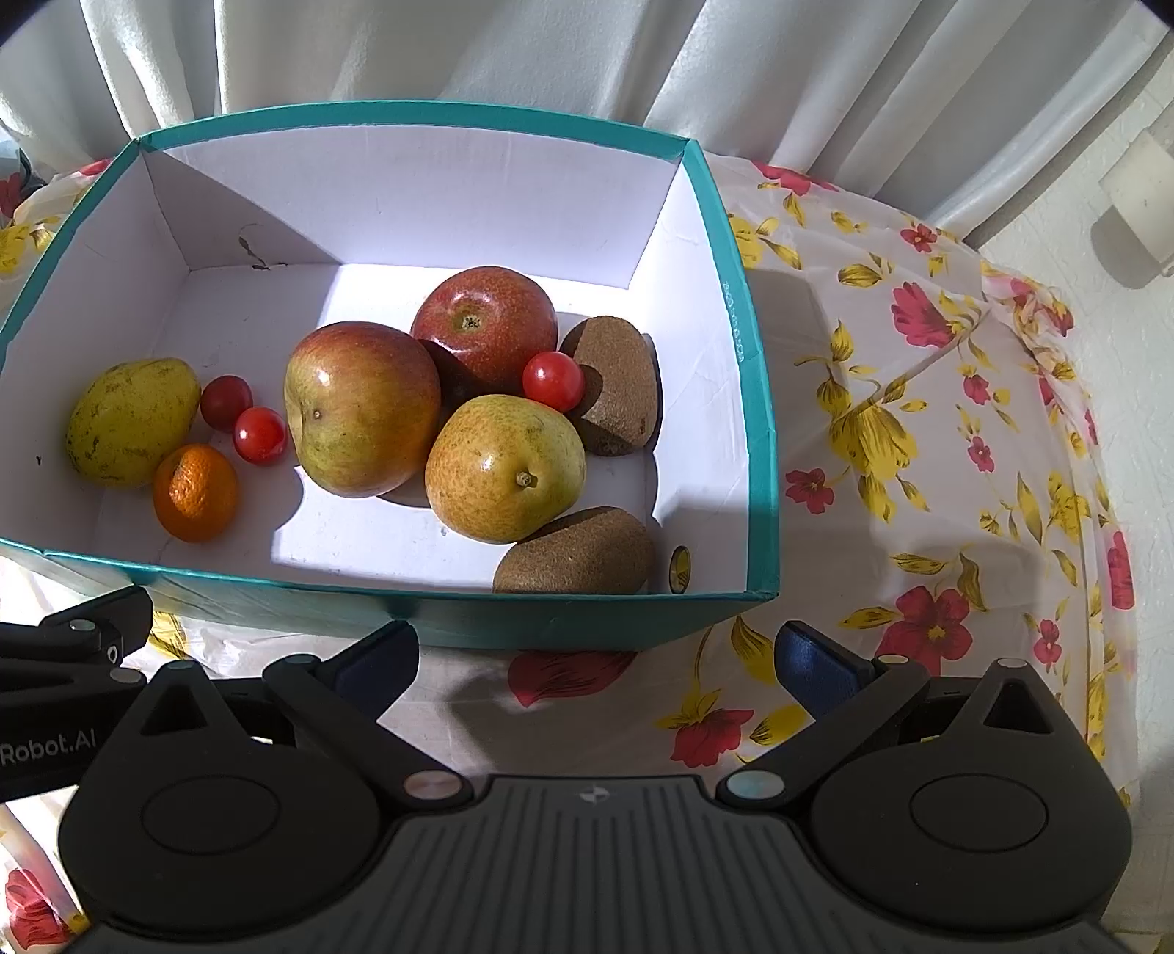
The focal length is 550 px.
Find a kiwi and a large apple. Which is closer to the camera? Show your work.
Kiwi: at (588, 551), depth ≈ 20.3 cm
Large apple: at (360, 382), depth ≈ 17.5 cm
Depths: 17.5 < 20.3
Closer to the camera: large apple
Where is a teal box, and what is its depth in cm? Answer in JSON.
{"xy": [226, 236], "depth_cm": 23.6}
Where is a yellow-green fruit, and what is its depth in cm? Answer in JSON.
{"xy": [136, 412], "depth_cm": 16.8}
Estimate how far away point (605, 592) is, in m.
0.201
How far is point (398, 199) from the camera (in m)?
0.234
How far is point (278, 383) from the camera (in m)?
0.239
